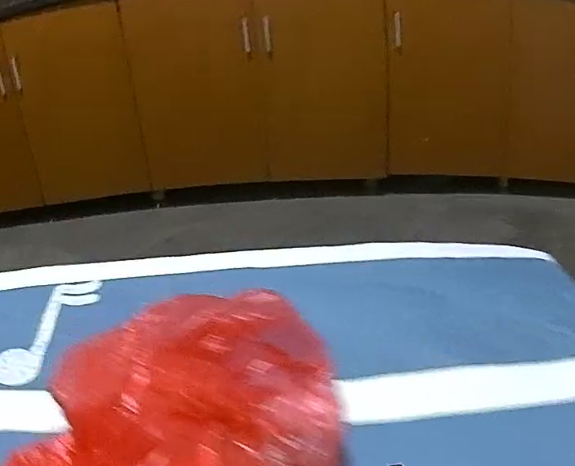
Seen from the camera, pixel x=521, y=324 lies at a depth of 0.27 m.
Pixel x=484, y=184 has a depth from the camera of 1.68 m.
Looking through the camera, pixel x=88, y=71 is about 1.35 m away.
